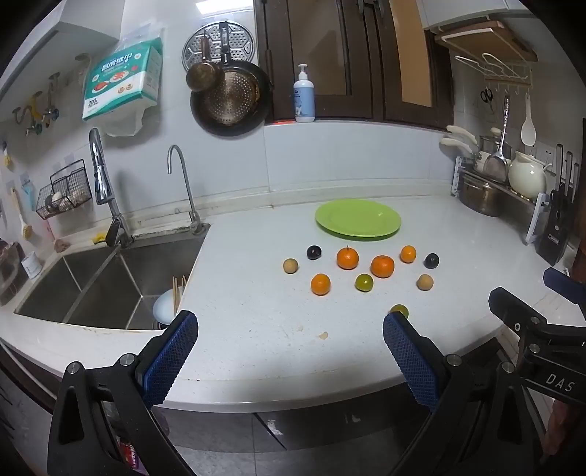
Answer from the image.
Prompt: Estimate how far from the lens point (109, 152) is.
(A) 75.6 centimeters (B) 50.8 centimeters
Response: B

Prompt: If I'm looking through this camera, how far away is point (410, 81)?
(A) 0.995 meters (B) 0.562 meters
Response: B

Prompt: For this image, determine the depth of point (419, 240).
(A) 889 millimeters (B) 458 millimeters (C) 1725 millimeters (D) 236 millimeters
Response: B

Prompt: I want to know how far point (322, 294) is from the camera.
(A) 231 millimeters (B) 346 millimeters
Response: B

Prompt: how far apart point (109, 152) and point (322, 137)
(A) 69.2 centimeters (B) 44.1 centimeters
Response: A

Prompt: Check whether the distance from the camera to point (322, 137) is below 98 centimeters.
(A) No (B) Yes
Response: B

